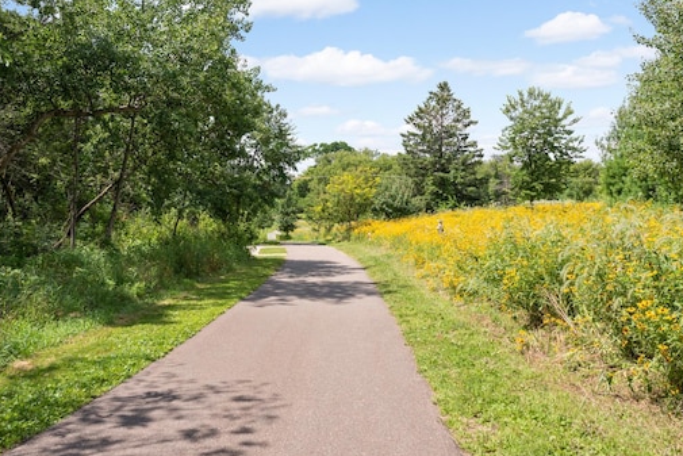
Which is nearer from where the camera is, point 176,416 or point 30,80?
point 176,416

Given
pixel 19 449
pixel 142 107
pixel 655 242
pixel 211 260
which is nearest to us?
pixel 19 449

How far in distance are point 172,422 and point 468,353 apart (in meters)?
3.90

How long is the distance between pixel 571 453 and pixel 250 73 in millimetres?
21202

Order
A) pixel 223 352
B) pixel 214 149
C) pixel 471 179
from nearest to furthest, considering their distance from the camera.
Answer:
1. pixel 223 352
2. pixel 214 149
3. pixel 471 179

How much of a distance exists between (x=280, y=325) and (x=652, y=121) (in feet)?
37.1

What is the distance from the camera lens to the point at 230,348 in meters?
7.47

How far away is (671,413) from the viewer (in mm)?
4551

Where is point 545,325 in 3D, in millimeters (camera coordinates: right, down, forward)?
(3081, 1462, 7551)

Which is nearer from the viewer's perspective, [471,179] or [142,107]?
[142,107]

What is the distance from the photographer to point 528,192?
33.6 m

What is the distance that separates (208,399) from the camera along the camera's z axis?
5322 millimetres

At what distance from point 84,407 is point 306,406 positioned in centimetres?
224

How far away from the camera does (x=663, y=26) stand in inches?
509

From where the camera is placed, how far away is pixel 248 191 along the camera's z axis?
2405 cm

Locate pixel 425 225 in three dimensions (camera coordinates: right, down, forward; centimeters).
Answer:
(355, -13, 2107)

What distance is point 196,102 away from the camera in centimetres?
1467

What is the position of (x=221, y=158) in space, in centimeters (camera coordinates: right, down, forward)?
(-509, -294, 2123)

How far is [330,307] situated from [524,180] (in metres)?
26.7

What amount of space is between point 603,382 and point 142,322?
24.7ft

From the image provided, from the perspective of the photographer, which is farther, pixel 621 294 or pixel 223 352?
pixel 223 352

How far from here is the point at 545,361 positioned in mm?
6288

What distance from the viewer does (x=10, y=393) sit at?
559 centimetres
